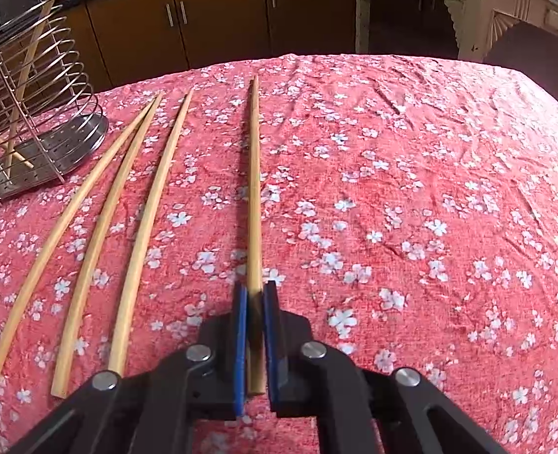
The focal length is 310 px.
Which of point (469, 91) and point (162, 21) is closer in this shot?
point (469, 91)

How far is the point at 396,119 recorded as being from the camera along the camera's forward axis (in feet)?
0.719

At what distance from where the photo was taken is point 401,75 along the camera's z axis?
0.275 meters

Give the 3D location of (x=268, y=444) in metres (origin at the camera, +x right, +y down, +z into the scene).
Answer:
(-0.002, 0.080, 0.091)

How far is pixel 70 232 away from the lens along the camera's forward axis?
0.156 meters

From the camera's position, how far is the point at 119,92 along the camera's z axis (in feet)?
0.906

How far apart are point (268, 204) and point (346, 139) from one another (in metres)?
0.080

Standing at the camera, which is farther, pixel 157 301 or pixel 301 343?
pixel 157 301

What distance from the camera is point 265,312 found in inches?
3.98

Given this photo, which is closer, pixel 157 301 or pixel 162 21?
pixel 157 301

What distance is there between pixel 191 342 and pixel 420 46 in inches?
44.68

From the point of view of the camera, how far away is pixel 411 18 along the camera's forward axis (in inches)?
43.93

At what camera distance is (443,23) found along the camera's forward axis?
40.82 inches

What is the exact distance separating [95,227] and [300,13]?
131.6 cm

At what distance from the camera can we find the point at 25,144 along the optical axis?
207 mm

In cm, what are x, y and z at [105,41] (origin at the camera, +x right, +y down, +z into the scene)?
(-72.4, -79.1, 95.9)

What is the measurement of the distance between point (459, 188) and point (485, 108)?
154 millimetres
